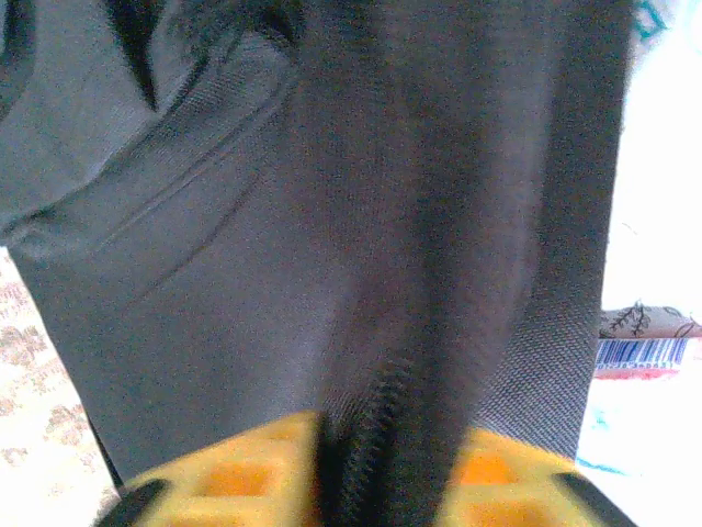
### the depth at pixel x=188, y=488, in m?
around 0.060 m

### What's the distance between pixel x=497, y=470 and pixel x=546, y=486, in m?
around 0.010 m

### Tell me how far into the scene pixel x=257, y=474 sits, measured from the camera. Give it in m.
around 0.072 m

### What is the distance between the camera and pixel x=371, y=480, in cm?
around 6.6 cm

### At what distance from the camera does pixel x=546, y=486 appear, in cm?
around 5.9 cm

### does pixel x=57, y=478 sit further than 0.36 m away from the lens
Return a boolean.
true

